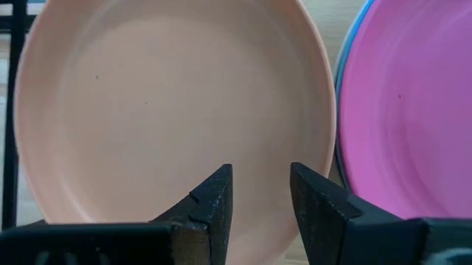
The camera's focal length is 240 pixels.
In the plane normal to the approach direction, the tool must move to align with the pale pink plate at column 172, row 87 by 6 centimetres to the left and 3 centimetres up.
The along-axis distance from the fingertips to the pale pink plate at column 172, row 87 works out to 6 centimetres.
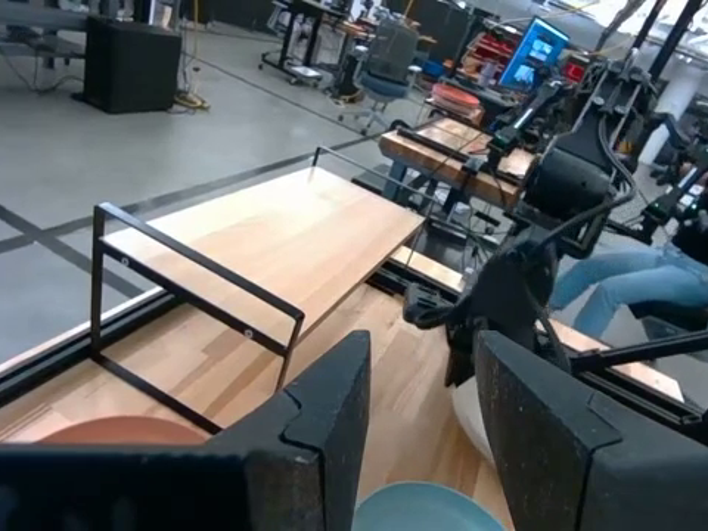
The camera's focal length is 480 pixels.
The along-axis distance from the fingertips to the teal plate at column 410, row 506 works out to 25 centimetres.
